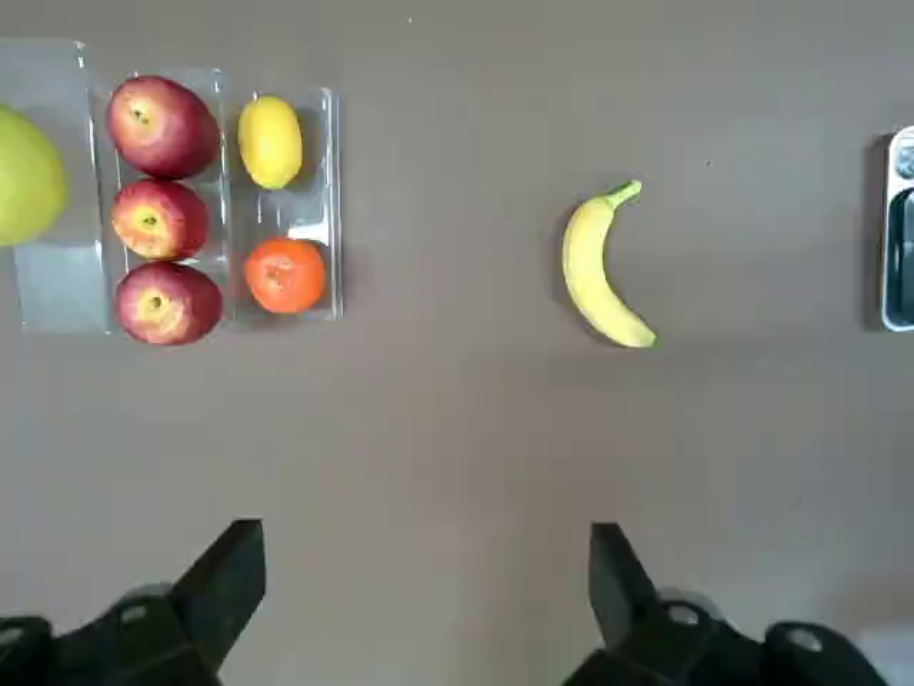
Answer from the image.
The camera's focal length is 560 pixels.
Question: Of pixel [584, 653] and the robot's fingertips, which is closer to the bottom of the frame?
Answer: Pixel [584, 653] is closer to the bottom edge than the robot's fingertips.

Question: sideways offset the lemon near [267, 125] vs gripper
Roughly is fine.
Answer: For the lemon near [267, 125]: 17 cm left.

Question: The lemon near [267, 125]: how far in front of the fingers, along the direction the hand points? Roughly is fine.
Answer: 36 cm ahead.

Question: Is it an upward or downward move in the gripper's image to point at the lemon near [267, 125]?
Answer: It's up.

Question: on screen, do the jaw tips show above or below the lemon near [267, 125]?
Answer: In the image, the jaw tips are below the lemon near [267, 125].

